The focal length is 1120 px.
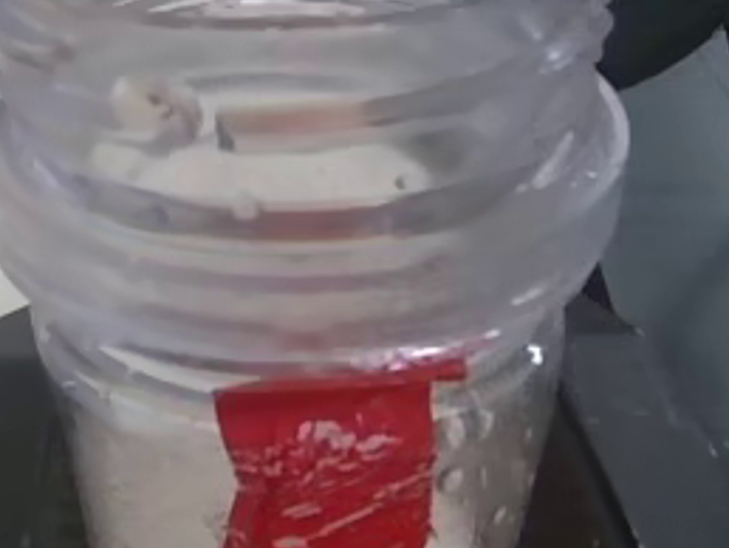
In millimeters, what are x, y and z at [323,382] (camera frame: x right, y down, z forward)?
(-2, 6, 61)

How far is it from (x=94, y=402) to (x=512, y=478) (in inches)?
1.01

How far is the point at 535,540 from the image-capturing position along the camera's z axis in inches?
2.88

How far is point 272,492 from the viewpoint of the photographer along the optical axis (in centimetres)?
6.4

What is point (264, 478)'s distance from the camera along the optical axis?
64 mm

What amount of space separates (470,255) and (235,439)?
0.054ft

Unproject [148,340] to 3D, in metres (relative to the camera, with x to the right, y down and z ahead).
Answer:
(-0.012, 0.004, 0.061)

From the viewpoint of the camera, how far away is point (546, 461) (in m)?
0.07

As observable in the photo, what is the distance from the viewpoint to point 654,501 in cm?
6.5

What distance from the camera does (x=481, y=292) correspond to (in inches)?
2.47

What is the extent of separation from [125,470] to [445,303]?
0.85 inches

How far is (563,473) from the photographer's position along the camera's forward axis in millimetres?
69

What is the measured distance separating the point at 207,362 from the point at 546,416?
0.02 metres

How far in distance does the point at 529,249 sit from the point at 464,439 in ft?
0.04

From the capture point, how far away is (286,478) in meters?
0.06

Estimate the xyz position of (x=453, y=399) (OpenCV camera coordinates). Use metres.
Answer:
(0.005, 0.007, 0.065)

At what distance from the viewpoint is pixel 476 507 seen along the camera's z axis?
0.229 ft
